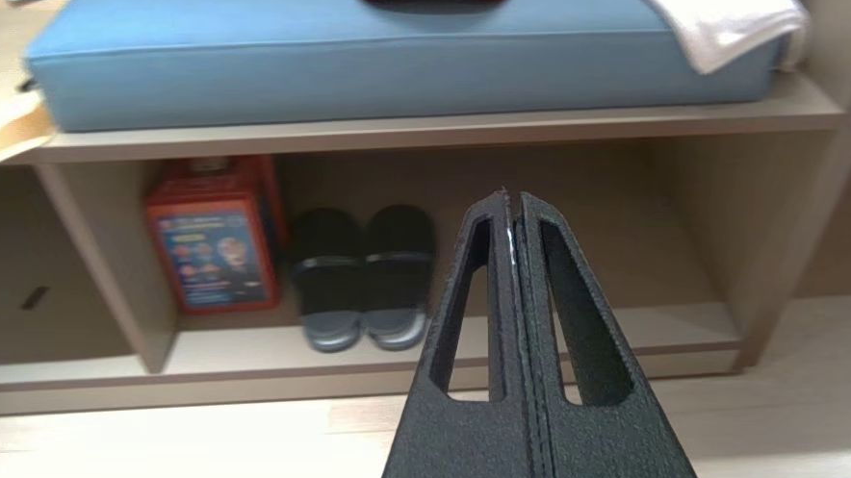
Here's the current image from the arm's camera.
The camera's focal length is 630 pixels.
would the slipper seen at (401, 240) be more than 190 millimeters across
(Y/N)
N
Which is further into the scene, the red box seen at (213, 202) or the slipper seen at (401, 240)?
The slipper
